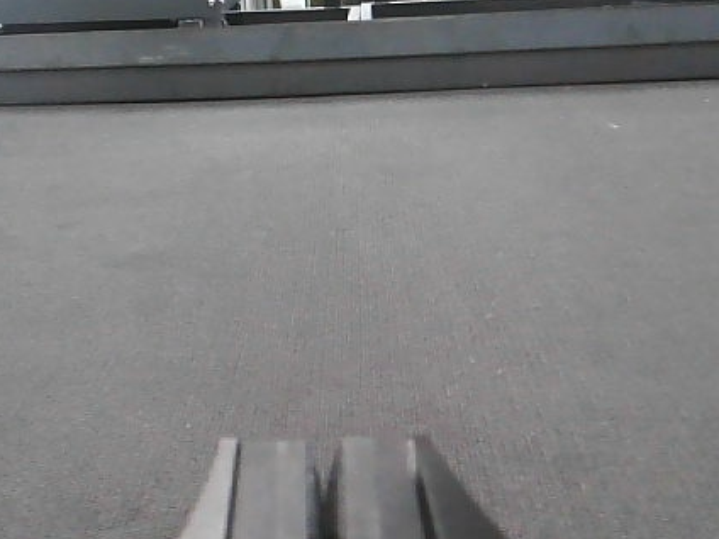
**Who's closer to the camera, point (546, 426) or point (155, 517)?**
point (155, 517)

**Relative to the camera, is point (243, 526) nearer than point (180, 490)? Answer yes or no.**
yes

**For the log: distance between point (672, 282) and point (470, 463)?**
20.8 cm

